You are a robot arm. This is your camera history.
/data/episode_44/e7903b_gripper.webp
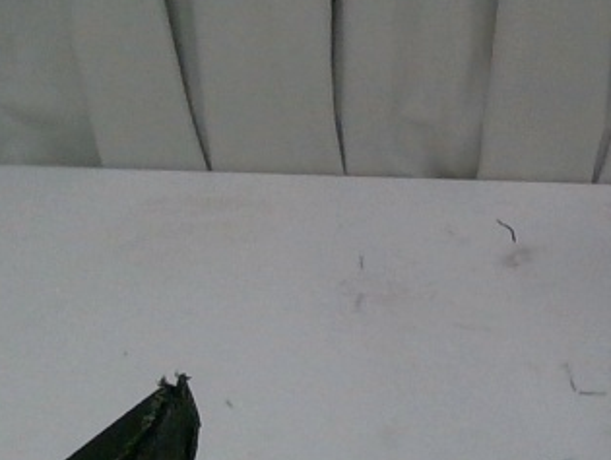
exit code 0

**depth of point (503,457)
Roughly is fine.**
around 42 cm

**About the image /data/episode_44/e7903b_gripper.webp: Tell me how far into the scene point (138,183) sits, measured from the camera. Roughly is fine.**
around 72 cm

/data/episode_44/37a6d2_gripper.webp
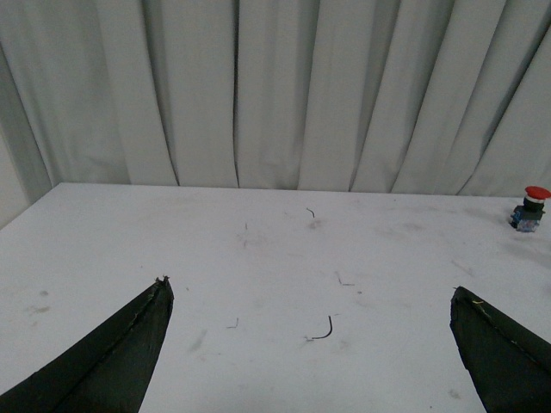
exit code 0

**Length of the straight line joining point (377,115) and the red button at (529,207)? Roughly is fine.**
around 31 cm

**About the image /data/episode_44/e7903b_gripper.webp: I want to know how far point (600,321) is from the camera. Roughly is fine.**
around 52 cm

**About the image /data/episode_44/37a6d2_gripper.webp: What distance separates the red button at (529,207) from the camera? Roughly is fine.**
around 59 cm

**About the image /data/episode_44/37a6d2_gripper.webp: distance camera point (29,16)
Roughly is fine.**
around 52 cm

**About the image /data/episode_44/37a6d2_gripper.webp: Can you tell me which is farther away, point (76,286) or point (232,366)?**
point (76,286)

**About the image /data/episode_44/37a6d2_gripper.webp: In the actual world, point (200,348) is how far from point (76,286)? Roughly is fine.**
around 21 cm

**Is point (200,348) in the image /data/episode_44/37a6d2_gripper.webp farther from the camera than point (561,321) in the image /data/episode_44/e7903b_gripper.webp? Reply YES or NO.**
NO

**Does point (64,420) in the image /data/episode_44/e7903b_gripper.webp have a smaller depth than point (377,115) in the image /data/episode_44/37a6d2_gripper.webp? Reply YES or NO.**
YES

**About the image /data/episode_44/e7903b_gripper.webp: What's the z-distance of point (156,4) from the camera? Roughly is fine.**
around 62 cm

